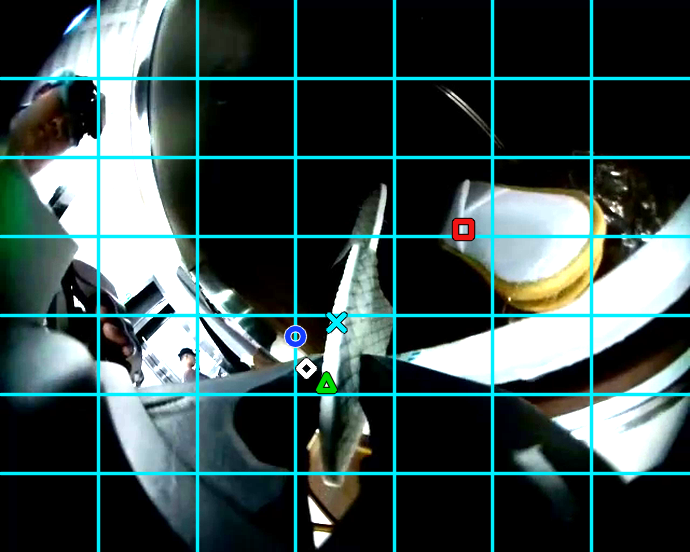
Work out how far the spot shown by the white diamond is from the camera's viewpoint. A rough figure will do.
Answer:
Approximately 3 in
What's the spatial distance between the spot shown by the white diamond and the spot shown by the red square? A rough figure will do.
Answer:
Approximately 7 in
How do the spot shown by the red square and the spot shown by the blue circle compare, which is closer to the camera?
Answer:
The spot shown by the red square
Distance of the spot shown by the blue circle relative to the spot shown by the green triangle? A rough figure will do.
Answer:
Approximately 5 in
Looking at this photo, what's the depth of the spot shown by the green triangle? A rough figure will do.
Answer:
Approximately 3 in
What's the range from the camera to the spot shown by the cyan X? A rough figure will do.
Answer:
Approximately 4 in
